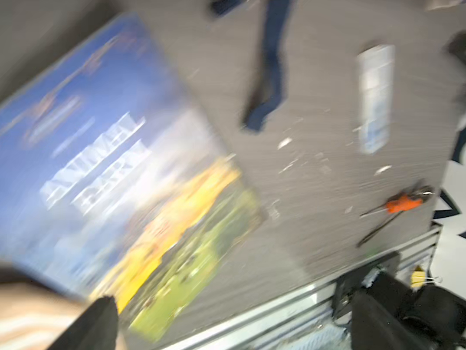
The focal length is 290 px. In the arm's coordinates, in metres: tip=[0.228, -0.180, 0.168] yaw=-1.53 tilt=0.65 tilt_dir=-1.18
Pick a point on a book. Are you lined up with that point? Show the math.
Book: at (92, 170)
Where the gripper would land if lowered straight down: (106, 184)
Error right in the picture ≈ -0.009 m
Error up in the picture ≈ 0.011 m
Picture right, in the arm's axes = (cos(yaw), sin(yaw)) = (cos(-1.53), sin(-1.53)) = (0.041, -0.999)
Picture up, in the arm's axes = (-sin(yaw), cos(yaw)) = (0.999, 0.041)
Move = error right × picture right + error up × picture up = -0.009 × (0.041, -0.999) + 0.011 × (0.999, 0.041) = (0.011, 0.009) m
Target = tip + move = (0.228, -0.180) + (0.011, 0.009) = (0.239, -0.171) m
Length of the move = √(0.011² + 0.009²) = 0.014 m
Lined up (within 0.02 m)? 0.014 < 0.02, so yes
